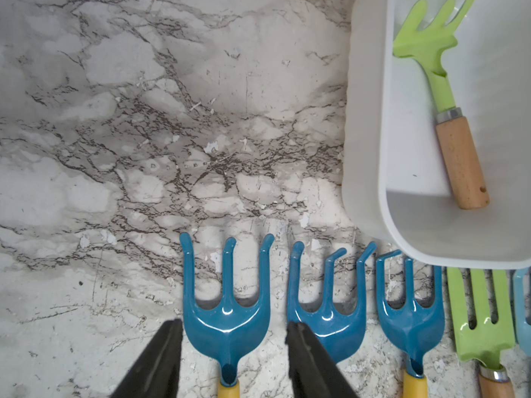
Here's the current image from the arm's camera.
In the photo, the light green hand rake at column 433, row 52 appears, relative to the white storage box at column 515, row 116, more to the left.
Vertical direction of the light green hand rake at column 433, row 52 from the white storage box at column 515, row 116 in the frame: up
